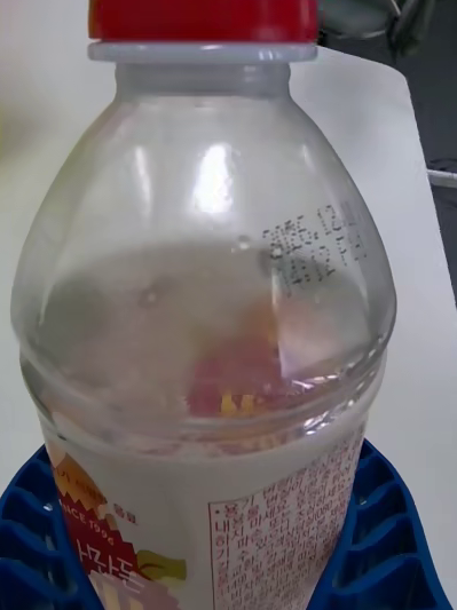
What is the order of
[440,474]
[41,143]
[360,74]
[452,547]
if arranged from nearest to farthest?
[452,547] → [440,474] → [41,143] → [360,74]

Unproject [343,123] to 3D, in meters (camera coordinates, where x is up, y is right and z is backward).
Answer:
(0.230, 0.144, -0.564)

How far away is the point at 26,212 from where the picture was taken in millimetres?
359

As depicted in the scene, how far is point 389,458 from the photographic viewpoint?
0.298m

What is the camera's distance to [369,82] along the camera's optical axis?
25.82 inches

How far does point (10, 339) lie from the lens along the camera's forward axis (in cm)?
28.9

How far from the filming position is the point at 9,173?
382 millimetres

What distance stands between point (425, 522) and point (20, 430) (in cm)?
24.6

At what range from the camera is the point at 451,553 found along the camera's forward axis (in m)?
0.270

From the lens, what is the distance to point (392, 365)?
1.132 ft

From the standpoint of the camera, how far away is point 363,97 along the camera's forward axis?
2.040ft

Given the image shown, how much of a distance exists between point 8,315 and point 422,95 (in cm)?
293.5

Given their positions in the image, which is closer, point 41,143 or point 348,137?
point 41,143

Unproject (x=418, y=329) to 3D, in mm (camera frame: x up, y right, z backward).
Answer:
(-19, 155, -375)

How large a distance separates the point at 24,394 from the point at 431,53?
3601 millimetres

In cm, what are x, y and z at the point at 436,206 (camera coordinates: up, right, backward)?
(44.1, 92.8, -201.8)

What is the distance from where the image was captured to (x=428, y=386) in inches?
13.44

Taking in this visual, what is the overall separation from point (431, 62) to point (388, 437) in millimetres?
3353

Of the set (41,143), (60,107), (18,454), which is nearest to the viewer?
(18,454)

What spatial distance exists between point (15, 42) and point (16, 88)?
10.8 centimetres

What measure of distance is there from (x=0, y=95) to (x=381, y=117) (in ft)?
1.532

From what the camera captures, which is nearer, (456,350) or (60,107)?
(456,350)

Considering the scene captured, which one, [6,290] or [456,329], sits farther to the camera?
[456,329]
